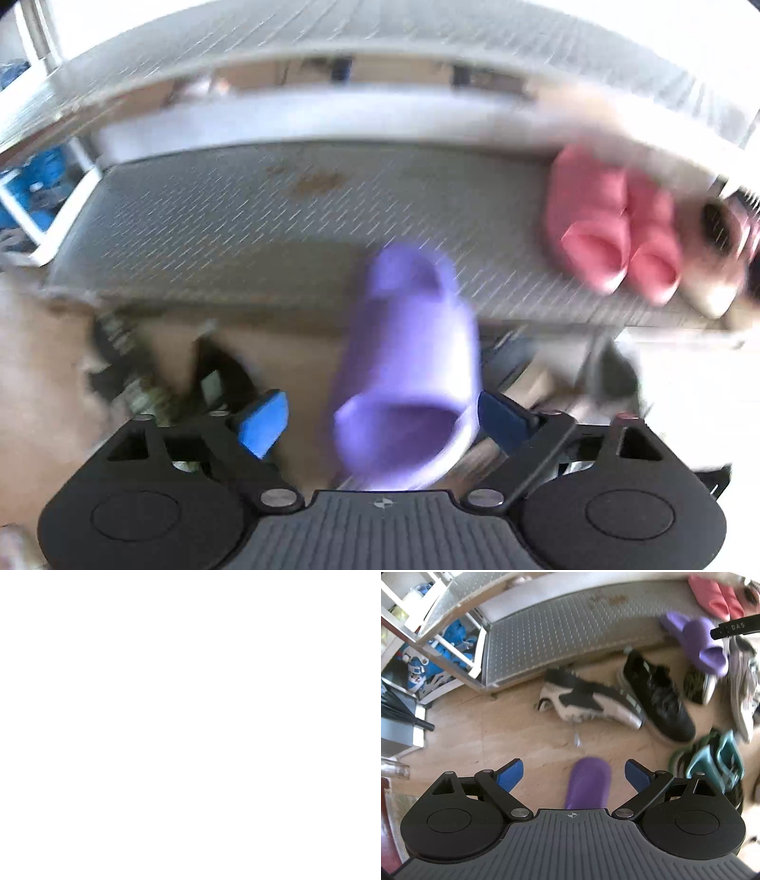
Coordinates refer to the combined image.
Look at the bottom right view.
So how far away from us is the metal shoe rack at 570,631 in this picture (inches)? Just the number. 17.5
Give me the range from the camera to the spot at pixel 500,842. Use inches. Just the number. 1.7
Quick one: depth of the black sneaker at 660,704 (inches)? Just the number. 12.6
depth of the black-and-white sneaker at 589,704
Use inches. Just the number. 13.8
